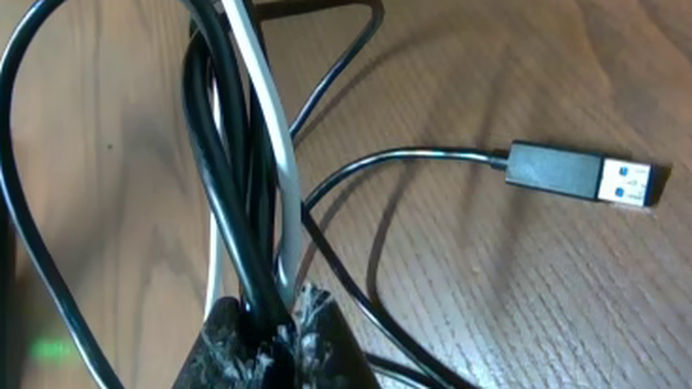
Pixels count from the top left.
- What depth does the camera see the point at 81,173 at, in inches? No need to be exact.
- 16 in
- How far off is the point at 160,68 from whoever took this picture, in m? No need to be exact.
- 0.38 m
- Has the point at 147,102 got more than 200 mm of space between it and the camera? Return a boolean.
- true
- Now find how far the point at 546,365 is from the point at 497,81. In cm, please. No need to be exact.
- 10 cm
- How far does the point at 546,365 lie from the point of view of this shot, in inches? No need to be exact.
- 7 in
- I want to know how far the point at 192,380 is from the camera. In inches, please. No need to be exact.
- 3 in
